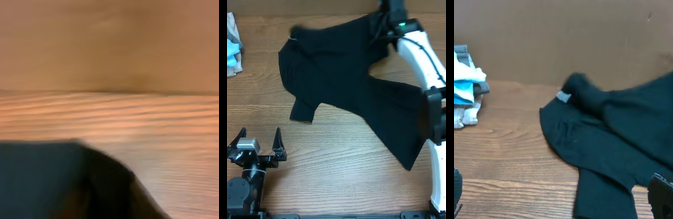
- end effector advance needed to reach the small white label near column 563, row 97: 39.3 cm.
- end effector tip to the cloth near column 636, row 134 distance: 35.6 cm.
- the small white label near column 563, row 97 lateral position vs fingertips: Right 1.6 cm.
